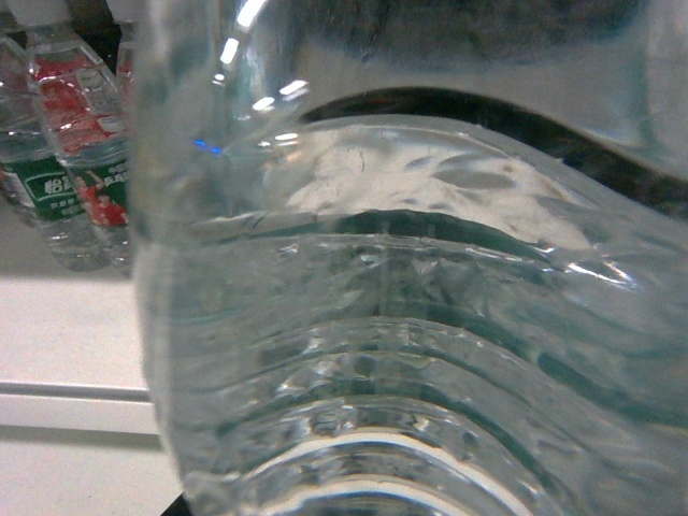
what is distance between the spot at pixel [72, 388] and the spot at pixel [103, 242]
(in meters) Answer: 0.126 meters.
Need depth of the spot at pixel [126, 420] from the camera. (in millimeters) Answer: 310 millimeters.
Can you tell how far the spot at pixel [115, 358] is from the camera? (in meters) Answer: 0.327 meters.
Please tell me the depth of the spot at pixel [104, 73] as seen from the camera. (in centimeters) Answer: 30.4 centimeters.
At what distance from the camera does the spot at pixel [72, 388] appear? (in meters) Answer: 0.310 meters.
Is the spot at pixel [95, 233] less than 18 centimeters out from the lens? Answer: No.
